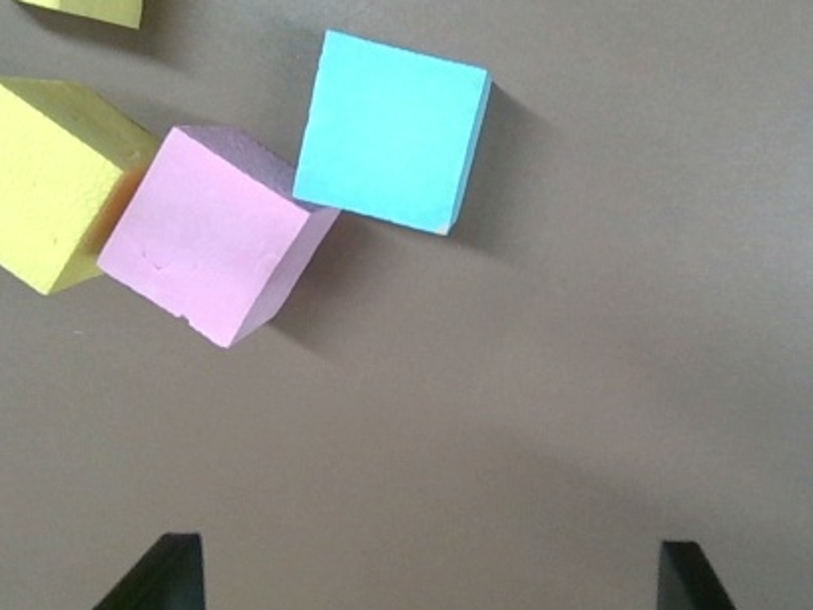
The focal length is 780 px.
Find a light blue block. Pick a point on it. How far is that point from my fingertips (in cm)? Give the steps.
Where the fingertips would meet: pixel (432, 579), depth ≈ 16.4 cm
Light blue block: pixel (393, 130), depth ≈ 27.8 cm
Forward = object depth - fingertip depth = 27.8 - 16.4 = 11.4 cm
Right of the fingertips ≈ -2.1 cm
Down from the fingertips ≈ -11.9 cm
Total distance = sqrt(forward^2 + right^2 + down^2) = sqrt(11.4^2 + (-2.1)^2 + (-11.9)^2) = 16.6 cm
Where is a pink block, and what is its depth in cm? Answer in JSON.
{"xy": [216, 234], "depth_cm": 28.8}
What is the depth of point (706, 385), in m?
0.354
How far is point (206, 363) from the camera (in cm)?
36.2
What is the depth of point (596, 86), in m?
0.328
